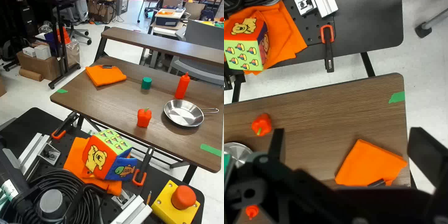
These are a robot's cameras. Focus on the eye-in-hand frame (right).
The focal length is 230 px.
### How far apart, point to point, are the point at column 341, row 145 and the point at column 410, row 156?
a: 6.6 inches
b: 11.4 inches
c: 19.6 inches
c

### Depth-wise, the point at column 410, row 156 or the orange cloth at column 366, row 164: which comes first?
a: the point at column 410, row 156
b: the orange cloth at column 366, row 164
a

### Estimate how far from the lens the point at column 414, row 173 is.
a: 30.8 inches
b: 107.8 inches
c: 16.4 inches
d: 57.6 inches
d

